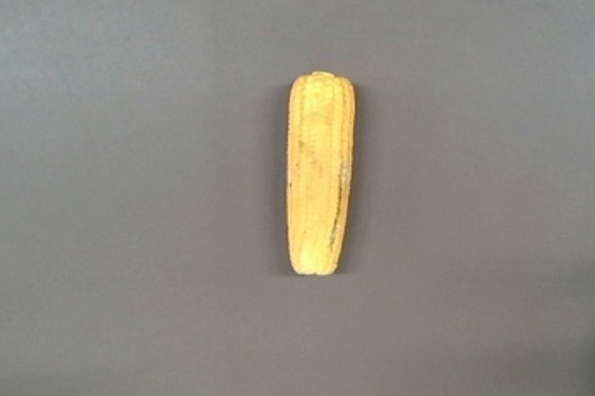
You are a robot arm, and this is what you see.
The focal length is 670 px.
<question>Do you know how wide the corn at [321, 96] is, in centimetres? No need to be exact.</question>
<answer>5 centimetres.</answer>
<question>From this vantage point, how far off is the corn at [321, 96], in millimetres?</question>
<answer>488 millimetres.</answer>
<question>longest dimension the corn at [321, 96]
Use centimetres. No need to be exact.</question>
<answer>15 centimetres.</answer>
